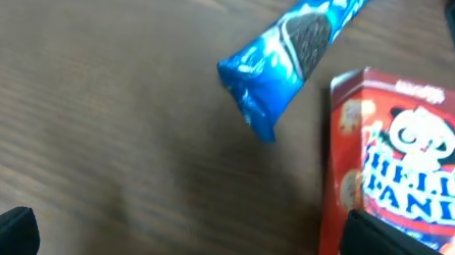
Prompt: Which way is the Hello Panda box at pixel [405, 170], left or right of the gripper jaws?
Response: right

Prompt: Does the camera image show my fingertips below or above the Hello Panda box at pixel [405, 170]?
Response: below

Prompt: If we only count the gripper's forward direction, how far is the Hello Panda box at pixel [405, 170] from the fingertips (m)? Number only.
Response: 0.053

